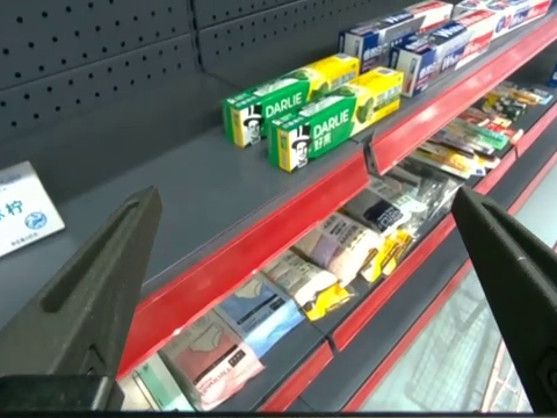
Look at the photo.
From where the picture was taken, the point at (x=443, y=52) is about 49.9 centimeters away.
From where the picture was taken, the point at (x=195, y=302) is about 31.0 centimeters away.
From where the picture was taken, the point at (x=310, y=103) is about 39.8 centimeters away.
